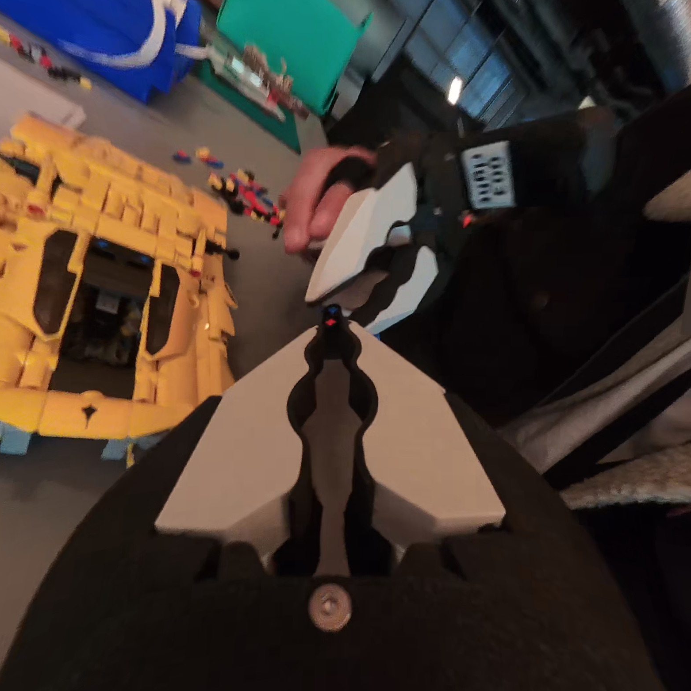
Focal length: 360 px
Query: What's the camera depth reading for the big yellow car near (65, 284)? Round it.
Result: 5 inches
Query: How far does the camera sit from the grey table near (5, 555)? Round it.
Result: 5 inches
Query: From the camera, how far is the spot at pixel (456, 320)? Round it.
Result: 16 inches
